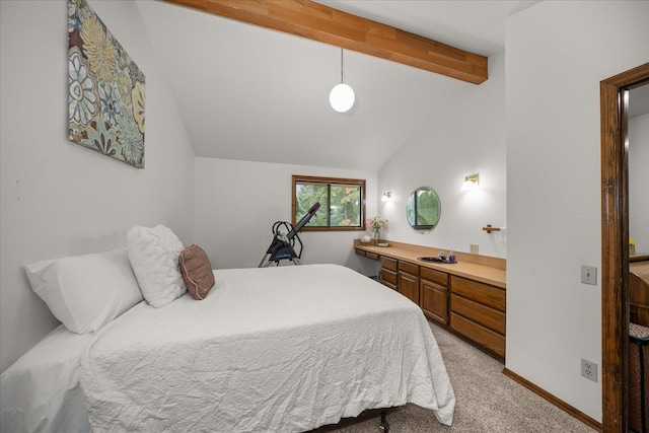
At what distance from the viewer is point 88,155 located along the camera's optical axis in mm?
1463

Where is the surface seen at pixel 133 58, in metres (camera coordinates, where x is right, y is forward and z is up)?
(-1.57, 1.98, 1.30)

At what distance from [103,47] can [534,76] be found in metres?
3.00

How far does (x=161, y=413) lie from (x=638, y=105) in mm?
3303

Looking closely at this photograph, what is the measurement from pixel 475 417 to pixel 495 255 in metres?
1.72

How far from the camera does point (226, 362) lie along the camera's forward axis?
1.12m

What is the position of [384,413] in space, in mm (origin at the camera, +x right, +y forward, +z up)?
(365, 1461, -1191)

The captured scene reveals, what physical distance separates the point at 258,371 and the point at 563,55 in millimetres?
2704

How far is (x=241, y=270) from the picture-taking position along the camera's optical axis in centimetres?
240

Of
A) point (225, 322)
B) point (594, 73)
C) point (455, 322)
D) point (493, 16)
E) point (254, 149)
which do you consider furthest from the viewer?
point (254, 149)

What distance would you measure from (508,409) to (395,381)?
90cm

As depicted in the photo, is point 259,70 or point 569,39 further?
point 259,70

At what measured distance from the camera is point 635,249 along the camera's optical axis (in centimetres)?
165

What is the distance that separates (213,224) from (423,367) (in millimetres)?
3648

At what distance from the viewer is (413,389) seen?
142 centimetres

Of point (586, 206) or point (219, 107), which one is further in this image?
point (219, 107)

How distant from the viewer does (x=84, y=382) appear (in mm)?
949

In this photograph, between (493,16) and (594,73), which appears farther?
(493,16)

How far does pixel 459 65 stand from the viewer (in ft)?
8.33

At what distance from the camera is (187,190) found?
140 inches

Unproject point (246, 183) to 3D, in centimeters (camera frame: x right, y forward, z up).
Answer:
(-134, 418, 58)

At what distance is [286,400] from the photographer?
1.19m

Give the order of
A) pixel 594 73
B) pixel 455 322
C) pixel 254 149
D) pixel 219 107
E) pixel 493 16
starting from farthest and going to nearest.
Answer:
1. pixel 254 149
2. pixel 219 107
3. pixel 455 322
4. pixel 493 16
5. pixel 594 73
